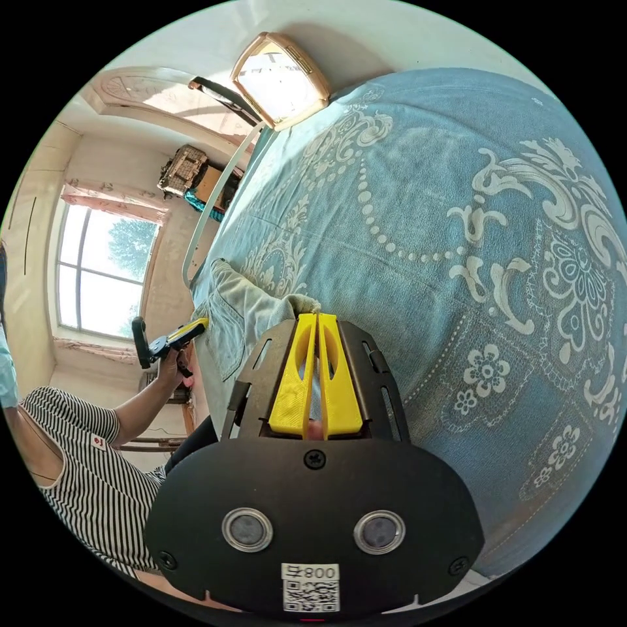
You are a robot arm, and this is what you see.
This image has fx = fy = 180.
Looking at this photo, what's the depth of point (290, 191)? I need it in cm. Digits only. 47.9
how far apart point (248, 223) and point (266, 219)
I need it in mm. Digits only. 172
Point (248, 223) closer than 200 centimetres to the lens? yes
